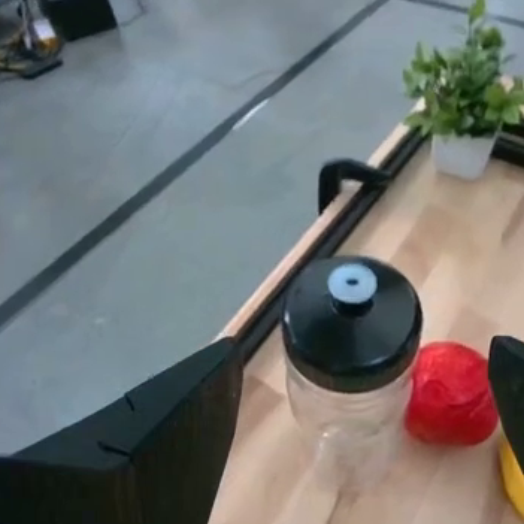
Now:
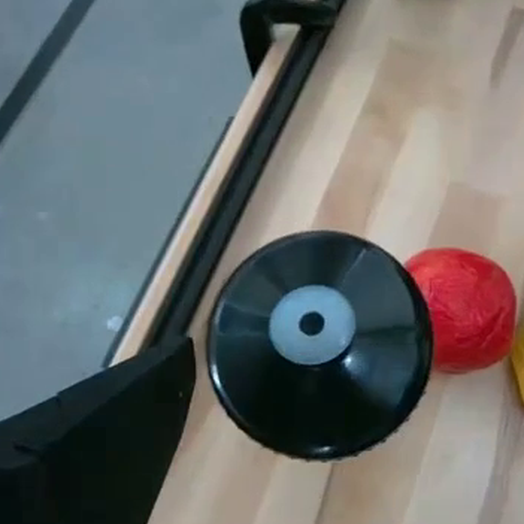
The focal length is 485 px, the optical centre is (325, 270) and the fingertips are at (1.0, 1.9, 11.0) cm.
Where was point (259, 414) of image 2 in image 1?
[309, 337]
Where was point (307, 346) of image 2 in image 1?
[347, 291]
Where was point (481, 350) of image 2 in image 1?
[469, 419]
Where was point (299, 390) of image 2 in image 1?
[336, 332]
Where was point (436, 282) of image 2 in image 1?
[438, 360]
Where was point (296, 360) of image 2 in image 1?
[339, 297]
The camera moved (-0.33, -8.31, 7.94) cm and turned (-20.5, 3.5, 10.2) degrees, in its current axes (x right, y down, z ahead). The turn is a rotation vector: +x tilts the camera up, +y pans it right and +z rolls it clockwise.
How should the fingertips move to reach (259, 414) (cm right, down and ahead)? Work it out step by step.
Match in image 1: (309, 337)
Lens distortion: small
Without the rotation = (309, 337) rotated by (20.5, -3.5, -10.2) degrees = (275, 167)
Shift in y = 167 − 414 = -247 px
Pixels from centre = 167 − 270 = -103 px
Depth = (focal length × move down − pixels from centre × move ahead) ÷ shift = (485 × (-8.31) − (-103) × 7.94) ÷ (-247) = (-4030.35 − (-817.82)) ÷ (-247) = -3212.53 ÷ (-247) = 13.0 cm
Right of the camera = (x − centre x) × depth ÷ focal length = (259 − 325) × 13.0 ÷ 485 = -1.8 cm
Down from the camera = (y − centre y) × depth ÷ focal length = (414 − 270) × 13.0 ÷ 485 = 3.9 cm
Offset = (right, down, depth) − fingertips = (-1.8, 3.9, 13.0) − (1.0, 1.9, 11.0) = (-2.8, 2.0, 2.0) cm
Between the fingers? no
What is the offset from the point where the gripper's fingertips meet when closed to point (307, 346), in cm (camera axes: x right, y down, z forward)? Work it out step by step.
Match in image 1: (347, 291)
Lens distortion: small
Without the rotation = (347, 291) rotated by (20.5, -3.5, -10.2) degrees = (305, 111)
Shift in y = 111 − 346 = -235 px
Pixels from centre = 111 − 270 = -159 px
Depth = (focal length × move down − pixels from centre × move ahead) ÷ shift = (485 × (-8.31) − (-159) × 7.94) ÷ (-235) = (-4030.35 − (-1262.46)) ÷ (-235) = -2767.89 ÷ (-235) = 11.8 cm
Right of the camera = (x − centre x) × depth ÷ focal length = (307 − 325) × 11.8 ÷ 485 = -0.4 cm
Down from the camera = (y − centre y) × depth ÷ focal length = (346 − 270) × 11.8 ÷ 485 = 1.8 cm
Offset = (right, down, depth) − fingertips = (-0.4, 1.8, 11.8) − (1.0, 1.9, 11.0) = (-1.4, -0.1, 0.8) cm
Between the fingers? maybe
